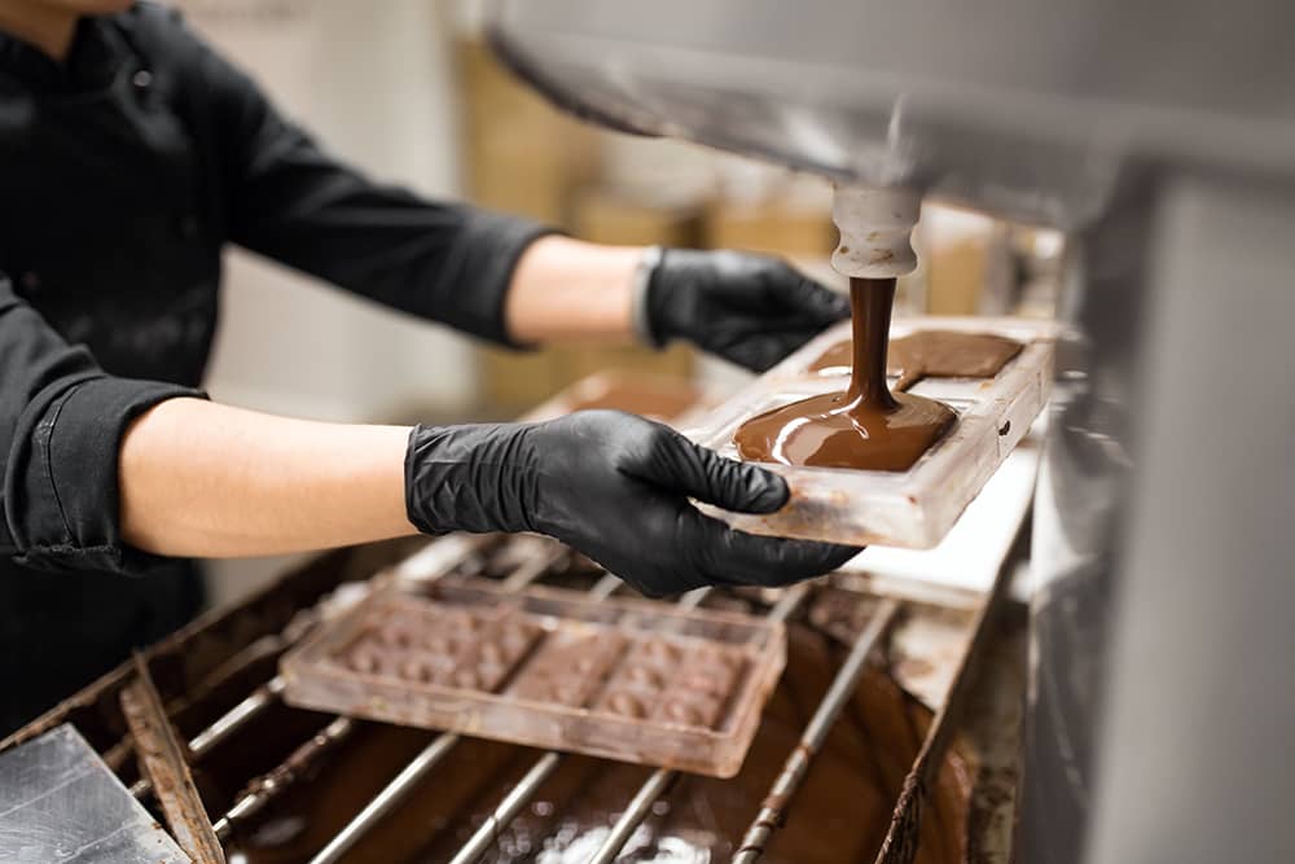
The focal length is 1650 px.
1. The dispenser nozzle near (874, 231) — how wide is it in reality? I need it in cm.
I'd put it at 4.4 cm.
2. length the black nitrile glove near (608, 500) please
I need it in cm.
23.6 cm or so.
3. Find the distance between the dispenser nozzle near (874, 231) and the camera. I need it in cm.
It's about 80.5 cm away.
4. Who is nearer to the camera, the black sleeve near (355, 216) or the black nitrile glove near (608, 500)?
The black nitrile glove is the nearer one.
